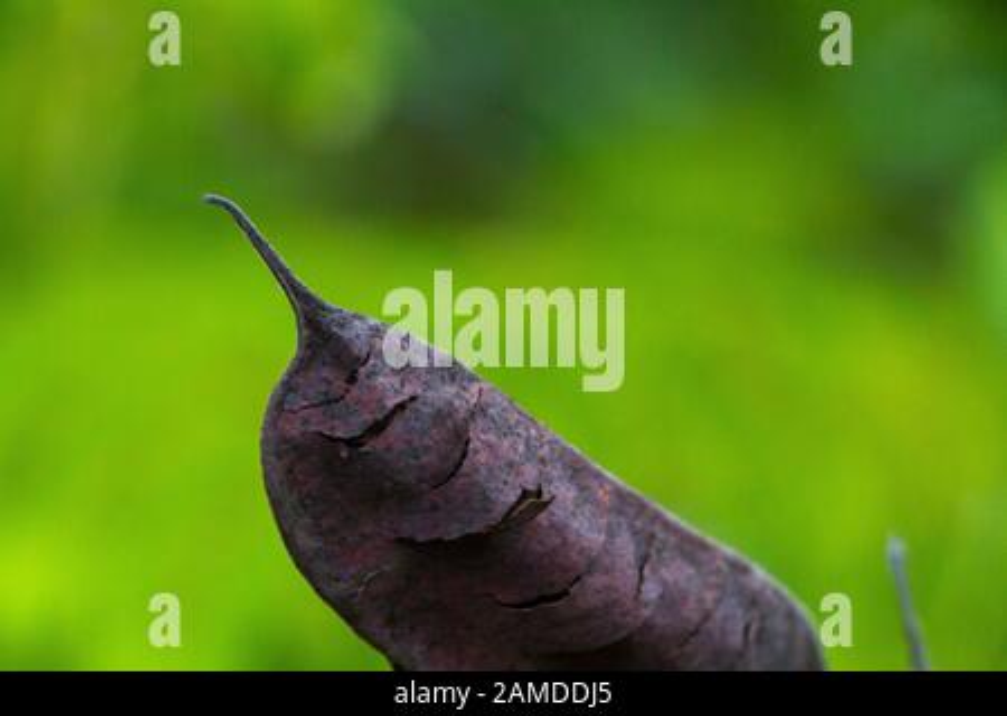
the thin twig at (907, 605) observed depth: 21.7 cm
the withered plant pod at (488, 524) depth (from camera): 20.0 cm
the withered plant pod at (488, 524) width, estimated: 2.1 cm
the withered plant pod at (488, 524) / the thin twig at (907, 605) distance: 3.9 cm
